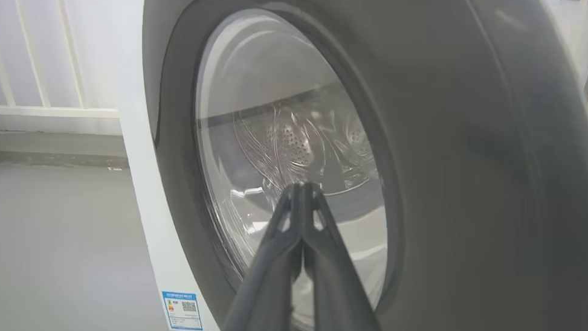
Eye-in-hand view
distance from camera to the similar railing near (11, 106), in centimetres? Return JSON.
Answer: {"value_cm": 123.3}
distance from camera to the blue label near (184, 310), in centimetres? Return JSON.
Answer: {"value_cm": 60.7}
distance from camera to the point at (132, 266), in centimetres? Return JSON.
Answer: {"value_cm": 81.8}
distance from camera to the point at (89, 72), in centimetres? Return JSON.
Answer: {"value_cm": 113.9}
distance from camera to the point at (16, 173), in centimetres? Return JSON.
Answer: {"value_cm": 126.0}
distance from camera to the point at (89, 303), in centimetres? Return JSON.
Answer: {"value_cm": 71.9}
